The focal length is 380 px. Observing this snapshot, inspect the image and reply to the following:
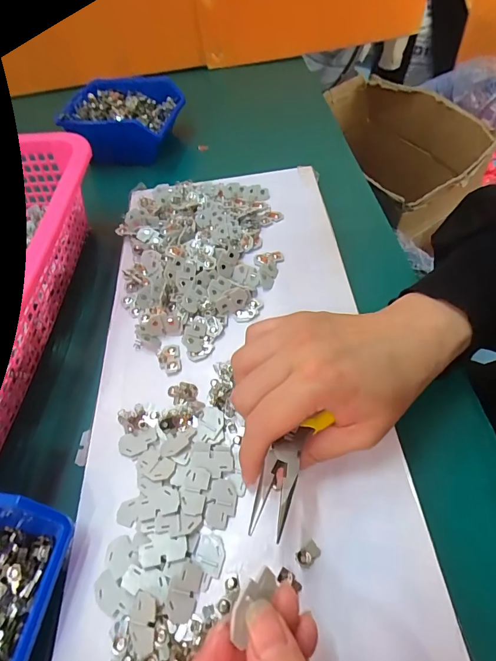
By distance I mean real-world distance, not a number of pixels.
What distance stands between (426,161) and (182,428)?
1.00 m

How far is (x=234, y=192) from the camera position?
1.310ft

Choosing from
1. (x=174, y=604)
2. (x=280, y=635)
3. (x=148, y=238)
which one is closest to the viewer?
(x=280, y=635)

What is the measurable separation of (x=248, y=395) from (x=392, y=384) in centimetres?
7.8

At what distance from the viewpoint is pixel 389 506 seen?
22.0 cm

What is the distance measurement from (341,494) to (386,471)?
0.03 m

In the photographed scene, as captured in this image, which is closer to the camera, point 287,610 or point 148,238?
point 287,610

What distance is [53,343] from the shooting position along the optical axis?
0.34m

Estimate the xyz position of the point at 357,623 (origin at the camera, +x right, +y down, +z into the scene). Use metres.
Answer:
(0.054, 0.146, 0.189)

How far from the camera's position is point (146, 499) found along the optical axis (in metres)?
0.23

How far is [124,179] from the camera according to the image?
52.4 cm

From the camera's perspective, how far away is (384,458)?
0.23m

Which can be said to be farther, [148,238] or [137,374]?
[148,238]

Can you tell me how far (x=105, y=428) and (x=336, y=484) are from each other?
16.3cm

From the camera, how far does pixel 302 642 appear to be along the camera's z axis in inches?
5.97

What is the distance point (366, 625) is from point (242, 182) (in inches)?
14.80

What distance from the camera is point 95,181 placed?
0.53 m

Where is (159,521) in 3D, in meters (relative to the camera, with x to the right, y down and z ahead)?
(-0.051, 0.111, 0.222)

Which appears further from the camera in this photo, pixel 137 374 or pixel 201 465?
pixel 137 374

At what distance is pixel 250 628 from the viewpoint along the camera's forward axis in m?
0.14

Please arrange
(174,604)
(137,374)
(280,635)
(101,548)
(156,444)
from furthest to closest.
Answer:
(137,374) → (156,444) → (101,548) → (174,604) → (280,635)

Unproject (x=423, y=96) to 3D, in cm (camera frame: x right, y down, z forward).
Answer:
(39.5, -52.8, 85.9)

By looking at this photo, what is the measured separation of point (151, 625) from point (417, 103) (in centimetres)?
106.2
